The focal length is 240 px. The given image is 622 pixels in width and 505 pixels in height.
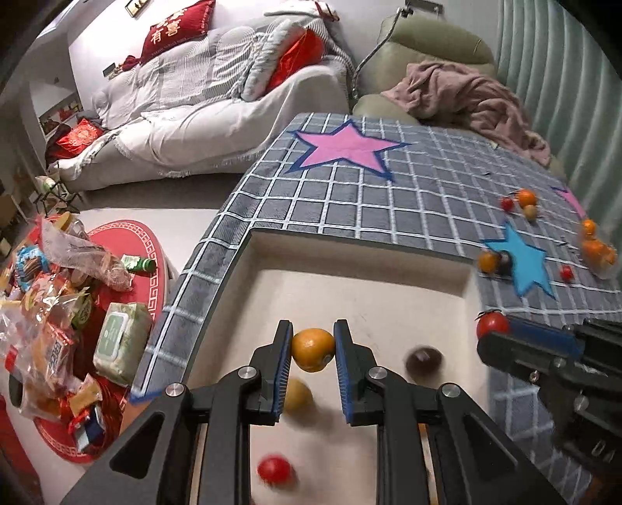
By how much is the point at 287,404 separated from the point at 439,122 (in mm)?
978

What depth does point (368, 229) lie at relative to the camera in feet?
0.823

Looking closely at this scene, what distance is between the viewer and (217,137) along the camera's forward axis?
864mm

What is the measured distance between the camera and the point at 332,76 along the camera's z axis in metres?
0.631

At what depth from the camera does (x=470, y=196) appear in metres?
0.289

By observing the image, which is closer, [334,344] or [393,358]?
[334,344]

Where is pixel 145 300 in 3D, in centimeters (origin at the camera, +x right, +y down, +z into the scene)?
(-36.7, 7.6, 42.4)

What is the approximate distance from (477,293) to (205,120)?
44.85 inches

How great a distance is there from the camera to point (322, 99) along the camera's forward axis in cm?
69.5

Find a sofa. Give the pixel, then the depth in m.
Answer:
(194, 117), 0.866 m

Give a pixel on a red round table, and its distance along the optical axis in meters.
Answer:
(117,241), 0.547 meters

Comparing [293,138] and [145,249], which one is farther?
[145,249]

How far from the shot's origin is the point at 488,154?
38.4 cm

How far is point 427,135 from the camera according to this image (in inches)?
16.35

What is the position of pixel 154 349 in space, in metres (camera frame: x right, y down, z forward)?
(-0.138, 0.073, 0.166)

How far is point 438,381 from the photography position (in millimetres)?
151

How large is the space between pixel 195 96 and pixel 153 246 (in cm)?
126.9

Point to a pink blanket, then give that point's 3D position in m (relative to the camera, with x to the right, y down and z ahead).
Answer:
[467, 97], at (0.578, -0.635, 0.596)

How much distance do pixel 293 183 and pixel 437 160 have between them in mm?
258

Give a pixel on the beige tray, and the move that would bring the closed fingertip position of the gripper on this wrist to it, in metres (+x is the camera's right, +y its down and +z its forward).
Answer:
(350,244), offset (0.031, -0.053, 0.071)

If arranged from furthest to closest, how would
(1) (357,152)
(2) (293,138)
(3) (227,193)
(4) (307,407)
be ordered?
(3) (227,193)
(2) (293,138)
(1) (357,152)
(4) (307,407)
